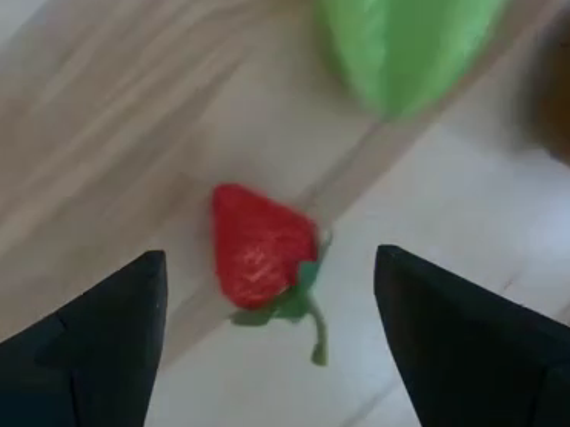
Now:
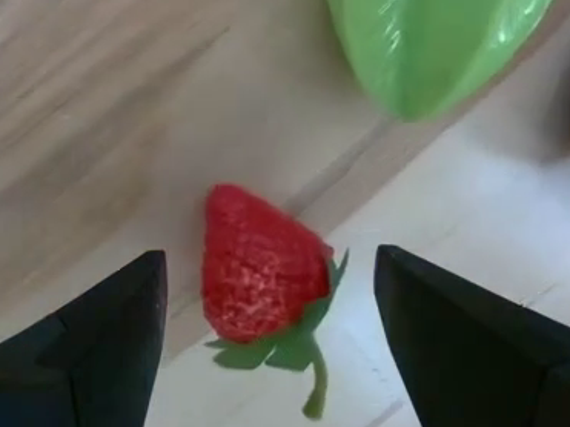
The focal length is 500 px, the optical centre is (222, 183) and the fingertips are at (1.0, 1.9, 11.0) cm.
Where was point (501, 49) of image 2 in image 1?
[461, 58]
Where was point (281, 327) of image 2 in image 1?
[282, 289]
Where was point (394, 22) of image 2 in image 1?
[377, 42]
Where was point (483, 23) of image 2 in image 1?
[446, 39]
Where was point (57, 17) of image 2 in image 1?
[120, 51]
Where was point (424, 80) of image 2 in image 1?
[403, 86]
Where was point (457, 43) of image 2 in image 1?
[426, 56]
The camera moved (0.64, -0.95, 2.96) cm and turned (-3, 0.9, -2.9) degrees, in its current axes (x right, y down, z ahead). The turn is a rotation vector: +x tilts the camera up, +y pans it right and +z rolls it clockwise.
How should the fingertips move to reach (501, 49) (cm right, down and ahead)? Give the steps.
Same point in image 1: (461, 58)
Lens distortion: small
Corrected for the turn = (461, 58) rotated by (3, -0.9, 2.9) degrees = (461, 43)
Parallax in x = 461 - 501 = -40 px
Pixels from centre = 461 - 222 = 239 px
Depth = (focal length * move right - pixels from centre * move ahead) / parallax = (500 * 0.64 - 239 * 2.96) / (-40) = (320 - 707.44) / (-40) = -387.44 / (-40) = 9.7 cm
Right of the camera = (x - centre x) * depth / focal length = (501 - 222) * 9.7 / 500 = 5.4 cm
Down from the camera = (y - centre y) * depth / focal length = (49 - 183) * 9.7 / 500 = -2.6 cm
Offset = (right, down, depth) - fingertips = (5.4, -2.6, 9.7) - (1.0, 1.9, 11.0) = (4.4, -4.5, -1.3) cm
Between the fingers? no
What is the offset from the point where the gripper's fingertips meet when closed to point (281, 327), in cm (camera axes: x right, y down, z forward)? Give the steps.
Same point in image 1: (282, 289)
Lens distortion: small
Corrected for the turn = (282, 289) rotated by (3, -0.9, 2.9) degrees = (269, 264)
Parallax in y = 264 - 327 = -63 px
Pixels from centre = 264 - 183 = 81 px
Depth = (focal length * move down - pixels from centre * move ahead) / parallax = (500 * (-0.95) - 81 * 2.96) / (-63) = (-475 - 239.76) / (-63) = -714.76 / (-63) = 11.3 cm
Right of the camera = (x - centre x) * depth / focal length = (281 - 222) * 11.3 / 500 = 1.3 cm
Down from the camera = (y - centre y) * depth / focal length = (327 - 183) * 11.3 / 500 = 3.3 cm
Offset = (right, down, depth) - fingertips = (1.3, 3.3, 11.3) - (1.0, 1.9, 11.0) = (0.3, 1.4, 0.3) cm
Between the fingers? maybe
